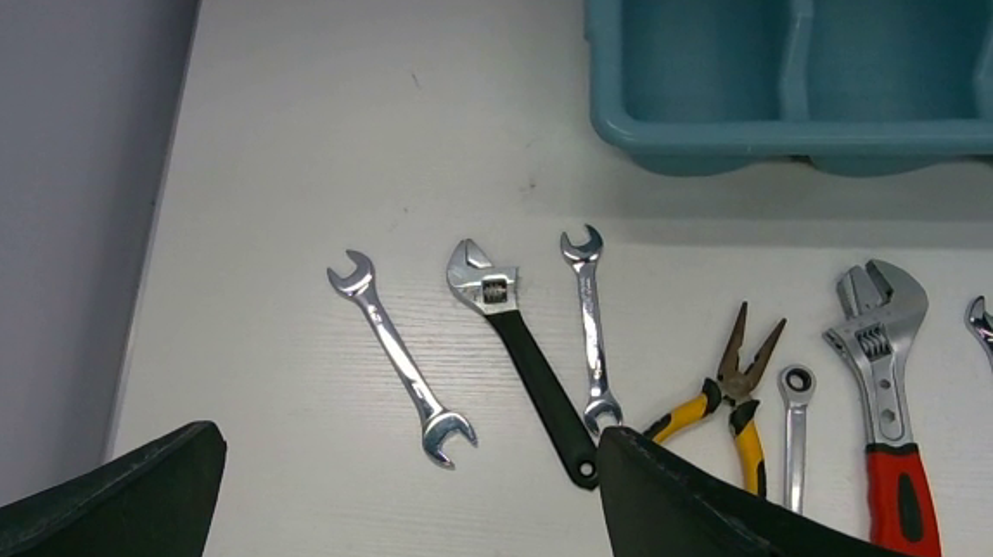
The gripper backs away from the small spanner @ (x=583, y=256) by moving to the left.
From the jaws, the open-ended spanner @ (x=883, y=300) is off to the right as seen in the photo.
